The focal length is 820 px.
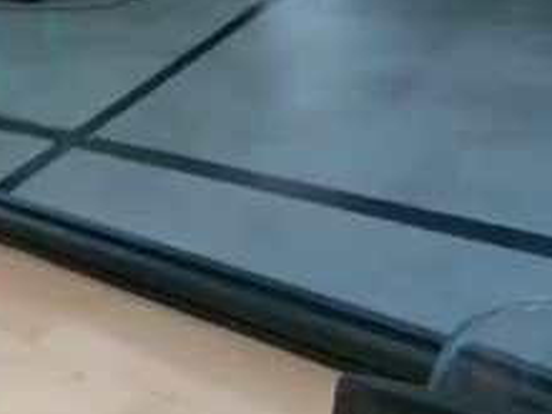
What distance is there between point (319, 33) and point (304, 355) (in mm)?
2600

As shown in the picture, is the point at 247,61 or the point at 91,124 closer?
the point at 91,124

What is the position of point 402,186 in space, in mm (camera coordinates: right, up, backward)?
(282, 43, -2040)

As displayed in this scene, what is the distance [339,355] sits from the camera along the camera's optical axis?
0.340 metres

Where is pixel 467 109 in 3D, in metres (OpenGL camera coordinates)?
(0.481, 0.250, -2.336)

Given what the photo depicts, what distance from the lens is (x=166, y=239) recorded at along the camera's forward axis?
6.290 ft

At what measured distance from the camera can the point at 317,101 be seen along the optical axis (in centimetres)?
244.4

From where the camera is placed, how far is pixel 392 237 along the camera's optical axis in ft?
6.154

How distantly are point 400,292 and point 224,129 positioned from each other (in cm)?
84.6

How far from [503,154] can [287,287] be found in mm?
1846

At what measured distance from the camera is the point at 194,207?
79.74 inches

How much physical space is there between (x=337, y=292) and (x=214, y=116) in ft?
2.875

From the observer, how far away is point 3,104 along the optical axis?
262.6 cm

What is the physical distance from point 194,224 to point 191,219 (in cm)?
2.6

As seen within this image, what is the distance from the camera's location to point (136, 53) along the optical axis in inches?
112.83

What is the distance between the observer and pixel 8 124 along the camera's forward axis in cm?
250.2

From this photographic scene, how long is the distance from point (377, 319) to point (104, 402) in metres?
0.116

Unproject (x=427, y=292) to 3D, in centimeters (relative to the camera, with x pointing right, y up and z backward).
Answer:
(28.8, -17.2, -171.3)

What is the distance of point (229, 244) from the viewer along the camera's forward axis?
1.883 meters
